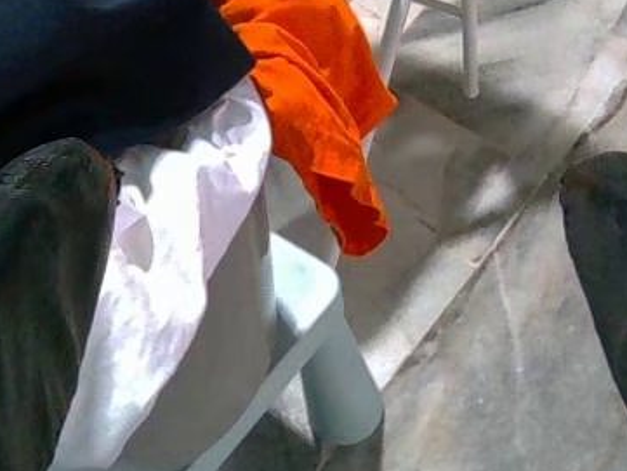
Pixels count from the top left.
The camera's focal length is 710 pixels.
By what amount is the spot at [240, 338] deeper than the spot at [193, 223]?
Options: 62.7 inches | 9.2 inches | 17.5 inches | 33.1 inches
9.2 inches
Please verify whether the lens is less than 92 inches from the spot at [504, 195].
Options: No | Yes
Yes
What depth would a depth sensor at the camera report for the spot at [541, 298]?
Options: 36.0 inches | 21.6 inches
36.0 inches
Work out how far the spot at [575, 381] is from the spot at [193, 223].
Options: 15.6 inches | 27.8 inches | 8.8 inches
27.8 inches
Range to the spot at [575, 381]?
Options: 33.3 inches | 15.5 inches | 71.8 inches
33.3 inches
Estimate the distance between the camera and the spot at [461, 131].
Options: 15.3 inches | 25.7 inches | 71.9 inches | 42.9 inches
42.9 inches
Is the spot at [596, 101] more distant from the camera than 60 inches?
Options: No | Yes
No
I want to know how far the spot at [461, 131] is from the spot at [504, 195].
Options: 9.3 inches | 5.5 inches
5.5 inches
